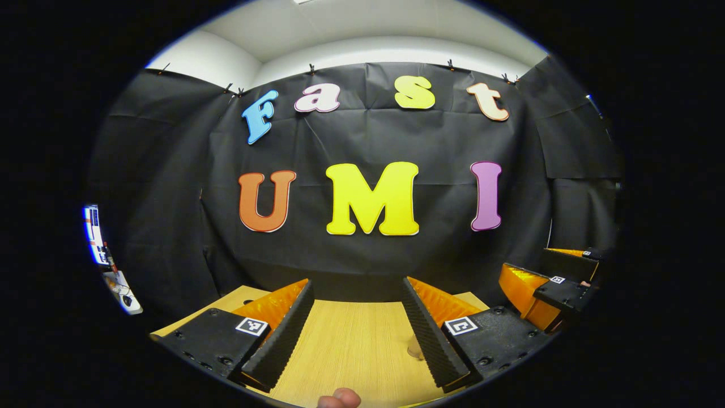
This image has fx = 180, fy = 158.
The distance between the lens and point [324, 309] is 39.6 centimetres.
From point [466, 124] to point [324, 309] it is 69.6 centimetres.
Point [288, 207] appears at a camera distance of 44.2 centimetres.
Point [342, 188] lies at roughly 43.6 centimetres from the camera.
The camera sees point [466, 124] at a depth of 40.2 centimetres.
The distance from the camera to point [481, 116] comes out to 39.9 centimetres.
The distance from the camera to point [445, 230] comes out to 42.2 centimetres.
